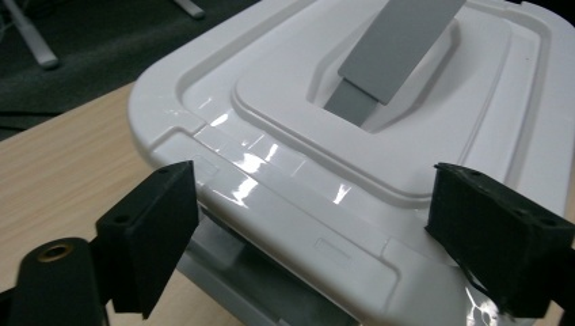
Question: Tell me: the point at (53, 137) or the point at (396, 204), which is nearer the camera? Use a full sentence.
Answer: Between the point at (53, 137) and the point at (396, 204), the lens is nearest to the point at (396, 204).

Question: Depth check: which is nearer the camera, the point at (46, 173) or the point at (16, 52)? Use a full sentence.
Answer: Of the point at (46, 173) and the point at (16, 52), the lower depth value goes to the point at (46, 173).

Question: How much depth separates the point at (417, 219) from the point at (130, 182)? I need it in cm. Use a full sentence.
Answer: Along the optical axis, the point at (130, 182) is offset behind the point at (417, 219) by 15.2 centimeters.

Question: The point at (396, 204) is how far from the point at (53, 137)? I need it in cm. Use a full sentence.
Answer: Measured point to point, the point at (53, 137) and the point at (396, 204) are 31.3 centimeters apart.

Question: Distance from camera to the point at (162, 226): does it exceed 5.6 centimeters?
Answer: yep

